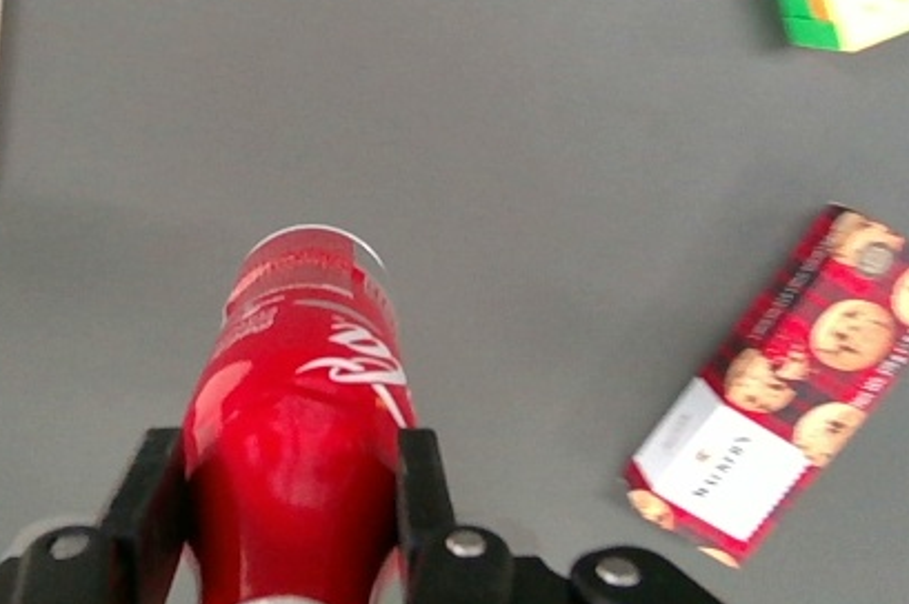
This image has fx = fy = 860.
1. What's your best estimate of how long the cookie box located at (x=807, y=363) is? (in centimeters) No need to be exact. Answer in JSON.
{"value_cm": 24}
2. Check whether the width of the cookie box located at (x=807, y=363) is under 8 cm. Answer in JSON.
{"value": false}
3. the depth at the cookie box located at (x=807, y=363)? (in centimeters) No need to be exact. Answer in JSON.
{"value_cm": 54}
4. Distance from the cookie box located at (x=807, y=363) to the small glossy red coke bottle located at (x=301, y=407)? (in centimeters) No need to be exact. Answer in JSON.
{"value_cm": 49}
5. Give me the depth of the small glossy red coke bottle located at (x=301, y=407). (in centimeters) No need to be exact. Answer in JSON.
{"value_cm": 16}
